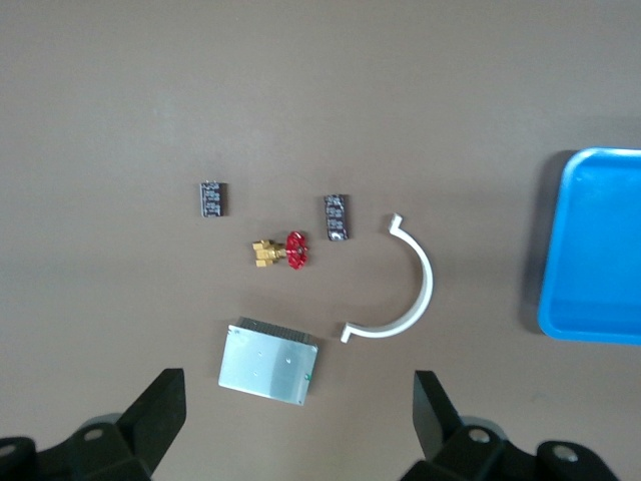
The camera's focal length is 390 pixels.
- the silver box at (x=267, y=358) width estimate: 5.1 in
